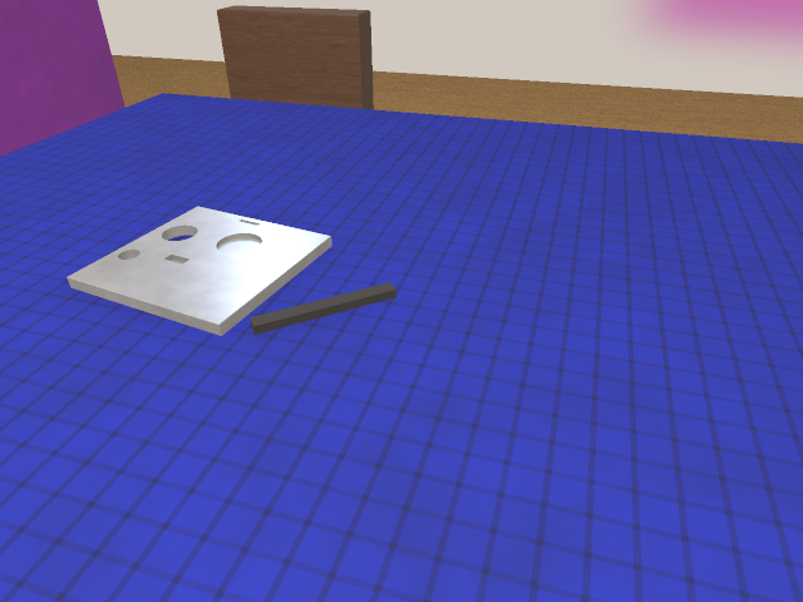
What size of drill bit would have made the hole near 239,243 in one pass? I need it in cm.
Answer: 4.0 cm.
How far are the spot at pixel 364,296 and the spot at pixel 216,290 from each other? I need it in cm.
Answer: 11.6 cm.
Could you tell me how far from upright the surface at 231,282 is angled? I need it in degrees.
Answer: 90 degrees.
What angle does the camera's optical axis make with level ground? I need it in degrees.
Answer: 33 degrees.
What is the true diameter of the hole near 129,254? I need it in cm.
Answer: 1.8 cm.
